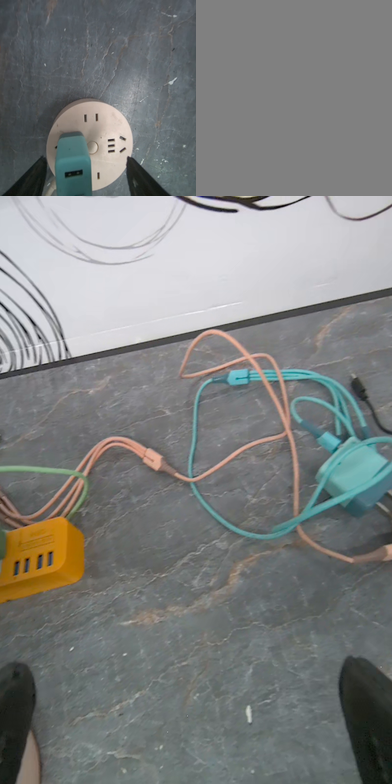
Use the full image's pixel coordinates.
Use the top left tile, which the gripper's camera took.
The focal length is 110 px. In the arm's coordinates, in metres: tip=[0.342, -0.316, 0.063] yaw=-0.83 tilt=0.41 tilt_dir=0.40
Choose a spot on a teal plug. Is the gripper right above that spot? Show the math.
Teal plug: pixel (72, 157)
Where the gripper would land: (85, 162)
Gap right in the picture ≈ -0.012 m
Gap up in the picture ≈ 0.012 m
Picture right, in the arm's axes = (cos(yaw), sin(yaw)) = (cos(-0.83), sin(-0.83)) = (0.675, -0.738)
Picture up, in the arm's axes = (-sin(yaw), cos(yaw)) = (0.738, 0.675)
Move = gap right × picture right + gap up × picture up = -0.012 × (0.675, -0.738) + 0.012 × (0.738, 0.675) = (0.001, 0.017) m
New position = tip + move = (0.342, -0.316) + (0.001, 0.017) = (0.343, -0.299) m
Distance to move = √(0.001² + 0.017²) = 0.017 m
Lined up (within 0.02 m)? 0.017 < 0.02, so yes
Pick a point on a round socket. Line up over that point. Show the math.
Round socket: pixel (109, 129)
Where the gripper would land: (85, 162)
Gap right in the picture ≈ 0.031 m
Gap up in the picture ≈ 0.016 m
Picture right, in the arm's axes = (cos(yaw), sin(yaw)) = (cos(-0.83), sin(-0.83)) = (0.675, -0.738)
Picture up, in the arm's axes = (-sin(yaw), cos(yaw)) = (0.738, 0.675)
Move = gap right × picture right + gap up × picture up = 0.031 × (0.675, -0.738) + 0.016 × (0.738, 0.675) = (0.033, -0.012) m
New position = tip + move = (0.342, -0.316) + (0.033, -0.012) = (0.375, -0.328) m
Distance to move = √(0.033² + (-0.012)²) = 0.035 m
Lined up before moving (within 0.02 m)? 0.035 ≥ 0.02, so no
